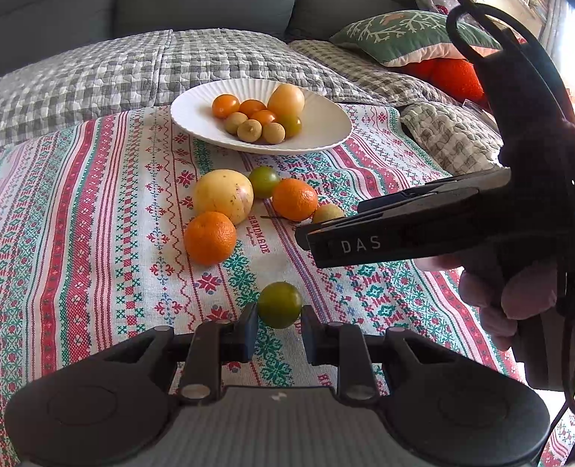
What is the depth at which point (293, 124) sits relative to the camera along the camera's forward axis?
11.95 inches

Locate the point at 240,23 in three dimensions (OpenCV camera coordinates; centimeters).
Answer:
(-13.3, -63.8, 65.8)

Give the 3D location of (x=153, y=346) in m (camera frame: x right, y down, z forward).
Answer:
(-0.044, 0.037, 0.078)

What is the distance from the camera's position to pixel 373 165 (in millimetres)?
322

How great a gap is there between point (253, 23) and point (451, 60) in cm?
57.1

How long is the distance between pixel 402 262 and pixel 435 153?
269 millimetres

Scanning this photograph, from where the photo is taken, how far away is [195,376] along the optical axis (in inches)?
2.55

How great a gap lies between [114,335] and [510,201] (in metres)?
0.210

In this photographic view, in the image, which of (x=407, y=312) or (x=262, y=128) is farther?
(x=262, y=128)

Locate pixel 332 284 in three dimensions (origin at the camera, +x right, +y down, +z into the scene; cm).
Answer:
(3.3, 3.7, 19.9)

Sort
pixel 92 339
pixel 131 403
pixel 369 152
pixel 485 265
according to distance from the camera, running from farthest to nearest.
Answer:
pixel 369 152 → pixel 92 339 → pixel 485 265 → pixel 131 403

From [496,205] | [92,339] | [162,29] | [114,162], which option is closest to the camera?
[496,205]

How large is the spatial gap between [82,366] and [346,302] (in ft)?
0.552

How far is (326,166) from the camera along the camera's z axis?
0.303 meters

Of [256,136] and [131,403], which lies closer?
[131,403]

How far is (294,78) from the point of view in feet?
1.298

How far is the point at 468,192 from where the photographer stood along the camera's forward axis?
9.4cm

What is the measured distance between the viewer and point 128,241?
0.184 metres

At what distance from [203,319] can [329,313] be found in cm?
8.4

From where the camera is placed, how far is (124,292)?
15.9 centimetres

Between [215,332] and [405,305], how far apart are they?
156mm

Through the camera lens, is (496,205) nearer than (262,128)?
Yes

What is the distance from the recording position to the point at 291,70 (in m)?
0.399
